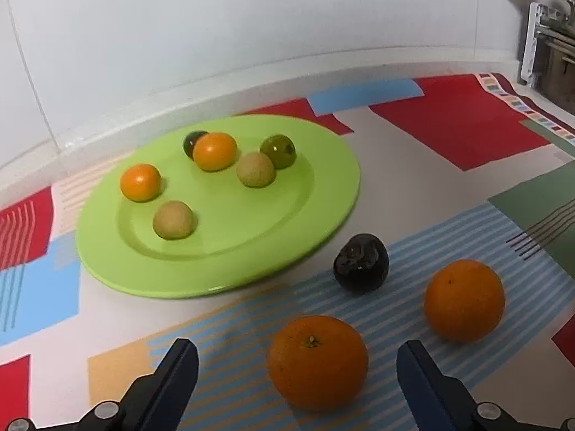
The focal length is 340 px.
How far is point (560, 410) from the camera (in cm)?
11.4
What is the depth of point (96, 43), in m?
0.226
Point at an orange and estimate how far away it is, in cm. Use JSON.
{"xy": [317, 358], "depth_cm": 12.1}
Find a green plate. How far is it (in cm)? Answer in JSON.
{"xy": [251, 233], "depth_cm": 21.2}
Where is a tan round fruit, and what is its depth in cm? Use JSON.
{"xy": [172, 220], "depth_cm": 20.2}
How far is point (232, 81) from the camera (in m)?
0.315
